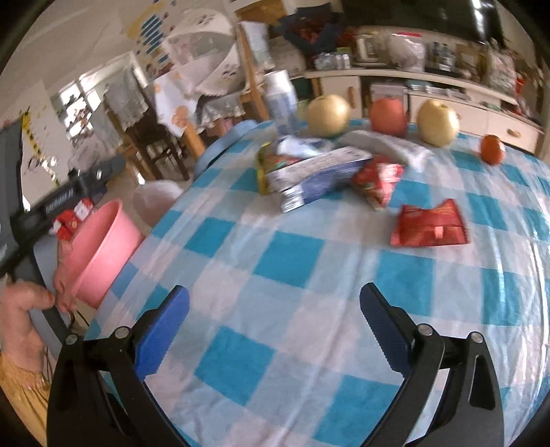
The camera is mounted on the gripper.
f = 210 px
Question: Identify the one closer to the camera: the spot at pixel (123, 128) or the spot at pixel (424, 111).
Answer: the spot at pixel (424, 111)

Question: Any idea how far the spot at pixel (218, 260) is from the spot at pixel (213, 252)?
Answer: 15 mm

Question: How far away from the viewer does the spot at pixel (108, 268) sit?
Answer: 243 mm

